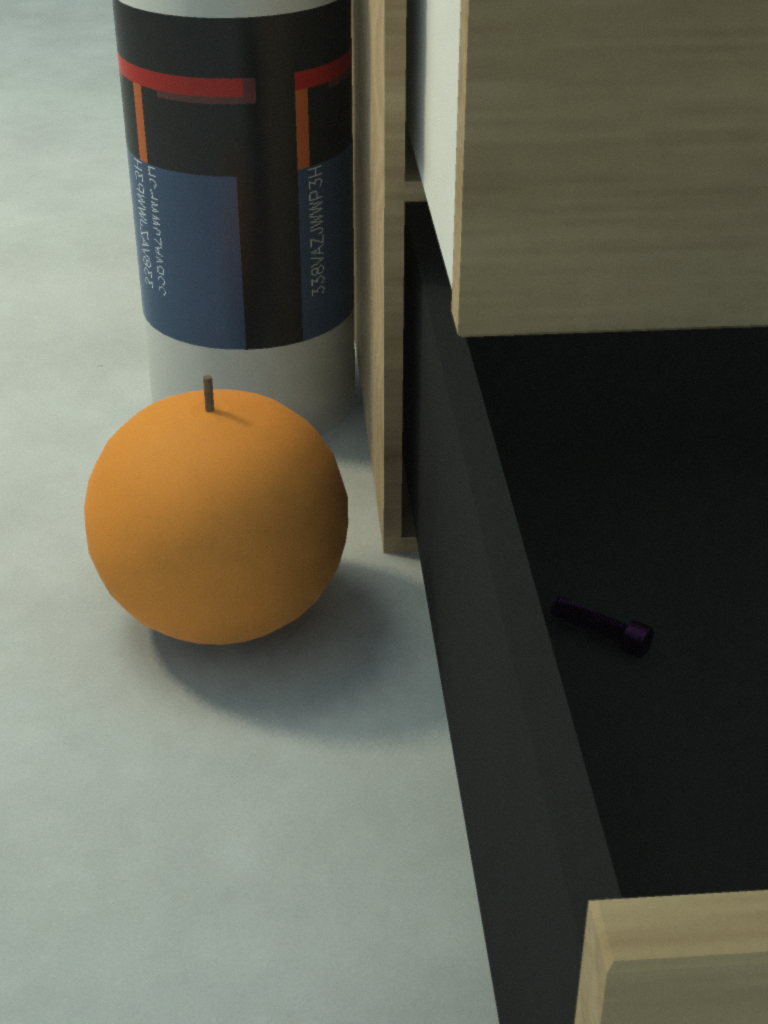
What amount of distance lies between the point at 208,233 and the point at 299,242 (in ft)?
0.10

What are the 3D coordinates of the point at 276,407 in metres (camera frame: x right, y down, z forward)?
(-0.030, -0.029, 0.409)

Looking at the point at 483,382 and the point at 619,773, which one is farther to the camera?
the point at 483,382

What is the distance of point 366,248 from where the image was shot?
1.595 feet

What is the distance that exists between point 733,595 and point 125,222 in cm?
38.2

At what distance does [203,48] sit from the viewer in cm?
43.8

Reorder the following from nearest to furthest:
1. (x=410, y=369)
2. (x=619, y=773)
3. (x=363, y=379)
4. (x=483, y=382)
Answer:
(x=619, y=773), (x=410, y=369), (x=483, y=382), (x=363, y=379)

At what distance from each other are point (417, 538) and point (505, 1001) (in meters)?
0.18

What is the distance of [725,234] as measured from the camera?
306 millimetres

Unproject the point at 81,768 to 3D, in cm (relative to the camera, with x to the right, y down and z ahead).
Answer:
(-7.9, 6.7, 38.0)

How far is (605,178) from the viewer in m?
0.30

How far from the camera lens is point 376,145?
41.9 cm

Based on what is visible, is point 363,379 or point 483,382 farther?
point 363,379

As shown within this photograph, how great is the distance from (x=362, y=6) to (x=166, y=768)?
243mm

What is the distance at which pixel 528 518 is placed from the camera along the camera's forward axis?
464mm

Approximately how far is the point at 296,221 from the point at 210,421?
0.11 meters

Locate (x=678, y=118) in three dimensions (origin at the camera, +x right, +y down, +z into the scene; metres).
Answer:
(0.059, -0.079, 0.291)

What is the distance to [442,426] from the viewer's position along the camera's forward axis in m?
0.37

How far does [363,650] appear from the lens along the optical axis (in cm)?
42.2

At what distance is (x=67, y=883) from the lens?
0.35 metres

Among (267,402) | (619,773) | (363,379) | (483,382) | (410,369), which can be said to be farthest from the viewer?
(363,379)

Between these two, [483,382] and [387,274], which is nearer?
[387,274]

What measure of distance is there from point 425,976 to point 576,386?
228mm
